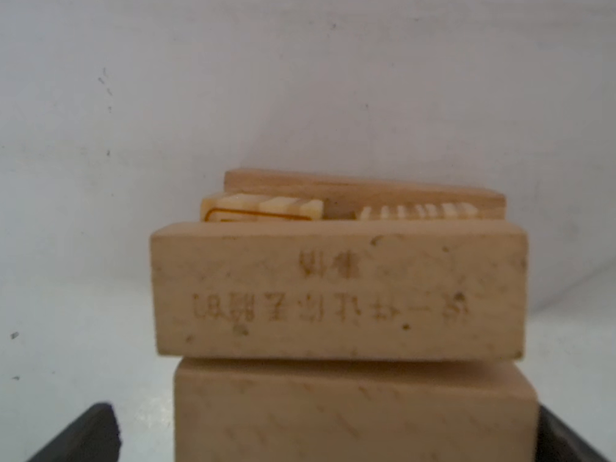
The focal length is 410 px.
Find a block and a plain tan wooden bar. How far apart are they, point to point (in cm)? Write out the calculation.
Block: pixel (423, 433), depth ≈ 8.4 cm
Plain tan wooden bar: pixel (347, 193), depth ≈ 11.0 cm
Gap in the image plane ≈ 4.8 cm
Depth gap = 11.0 - 8.4 = 2.6 cm
Distance = sqrt(gap in the image plane^2 + depth gap^2) = sqrt(4.8^2 + 2.6^2) = 5.5 cm
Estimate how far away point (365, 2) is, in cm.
11.7
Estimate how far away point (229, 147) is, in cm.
12.4
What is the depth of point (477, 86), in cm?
11.8
